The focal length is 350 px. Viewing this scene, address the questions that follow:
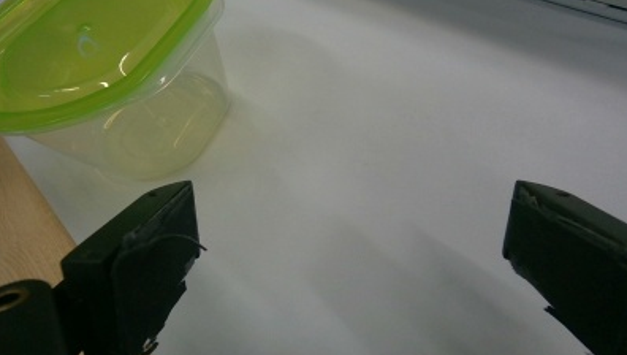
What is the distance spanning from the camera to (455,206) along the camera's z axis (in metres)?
0.137

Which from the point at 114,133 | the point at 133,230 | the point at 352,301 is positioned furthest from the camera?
the point at 114,133

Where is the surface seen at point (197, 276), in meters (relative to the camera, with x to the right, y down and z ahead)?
(-0.048, 0.041, 0.142)

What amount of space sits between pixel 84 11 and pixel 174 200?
0.125m

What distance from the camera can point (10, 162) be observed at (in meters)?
0.216

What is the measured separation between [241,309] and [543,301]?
10.9cm

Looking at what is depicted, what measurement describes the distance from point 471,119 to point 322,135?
0.226ft

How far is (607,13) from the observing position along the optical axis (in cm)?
16.5

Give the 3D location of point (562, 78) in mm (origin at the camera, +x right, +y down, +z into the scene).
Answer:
(117, -46, 157)

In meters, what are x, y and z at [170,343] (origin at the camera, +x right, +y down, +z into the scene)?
(-0.054, 0.063, 0.131)

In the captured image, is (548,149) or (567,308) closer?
(567,308)

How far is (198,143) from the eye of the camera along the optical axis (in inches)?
7.01

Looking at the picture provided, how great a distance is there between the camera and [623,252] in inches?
2.33

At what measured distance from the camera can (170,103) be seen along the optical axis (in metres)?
0.197

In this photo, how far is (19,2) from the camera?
152mm

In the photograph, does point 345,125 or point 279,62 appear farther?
point 279,62

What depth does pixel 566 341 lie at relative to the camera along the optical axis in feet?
0.360

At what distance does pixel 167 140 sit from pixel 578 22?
22.1cm

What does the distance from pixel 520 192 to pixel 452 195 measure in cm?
5.8

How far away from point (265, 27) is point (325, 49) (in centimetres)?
4.6

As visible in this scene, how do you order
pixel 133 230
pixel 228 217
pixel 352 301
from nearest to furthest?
pixel 133 230
pixel 352 301
pixel 228 217

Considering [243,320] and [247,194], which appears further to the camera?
[247,194]

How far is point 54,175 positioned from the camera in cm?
18.5
